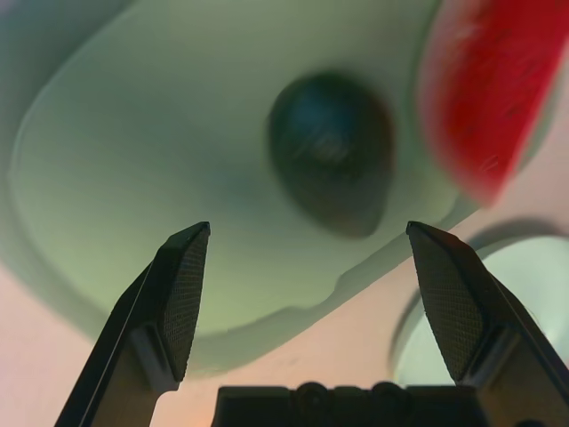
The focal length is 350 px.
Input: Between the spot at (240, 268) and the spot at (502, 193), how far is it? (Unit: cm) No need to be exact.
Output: Estimated: 18cm.
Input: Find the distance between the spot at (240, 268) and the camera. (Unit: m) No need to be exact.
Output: The depth is 0.20m.
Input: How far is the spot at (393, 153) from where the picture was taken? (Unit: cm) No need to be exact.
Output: 20cm.
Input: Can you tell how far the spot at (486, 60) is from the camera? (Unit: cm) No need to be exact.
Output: The camera is 18cm from the spot at (486, 60).
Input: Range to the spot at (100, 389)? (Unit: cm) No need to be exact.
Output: That's 7cm.
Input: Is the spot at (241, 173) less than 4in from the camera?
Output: no
